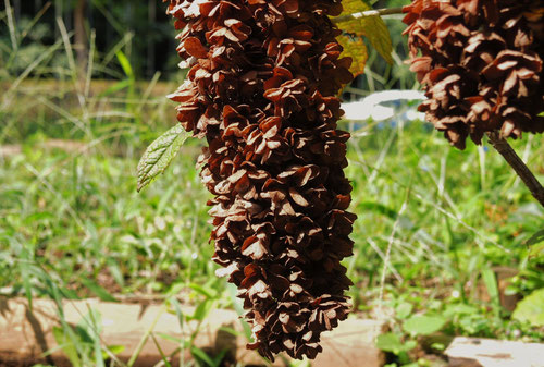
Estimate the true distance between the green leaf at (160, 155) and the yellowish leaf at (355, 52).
20.7 cm
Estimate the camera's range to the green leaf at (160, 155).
73.2 cm
